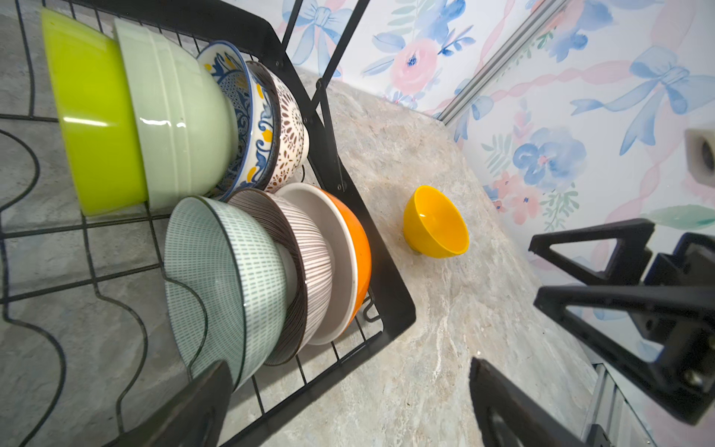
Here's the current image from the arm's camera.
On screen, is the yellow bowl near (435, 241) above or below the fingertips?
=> Above.
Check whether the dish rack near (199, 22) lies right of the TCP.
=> No.
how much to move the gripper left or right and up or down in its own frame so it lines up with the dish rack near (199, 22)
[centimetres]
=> Left 18.3 centimetres and up 15.9 centimetres.
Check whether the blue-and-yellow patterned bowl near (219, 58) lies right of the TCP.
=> No.
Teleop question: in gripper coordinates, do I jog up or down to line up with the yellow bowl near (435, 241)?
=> Down.
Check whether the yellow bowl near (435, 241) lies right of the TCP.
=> Yes.
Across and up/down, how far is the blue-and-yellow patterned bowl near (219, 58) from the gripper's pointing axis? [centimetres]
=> Left 10.5 centimetres and up 11.1 centimetres.
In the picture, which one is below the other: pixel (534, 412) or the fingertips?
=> Pixel (534, 412).
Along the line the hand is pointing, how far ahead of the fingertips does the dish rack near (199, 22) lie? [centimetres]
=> 31.1 centimetres.
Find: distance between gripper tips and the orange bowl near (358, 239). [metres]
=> 0.086 metres.
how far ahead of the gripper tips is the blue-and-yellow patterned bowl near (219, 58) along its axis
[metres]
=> 0.171 metres.
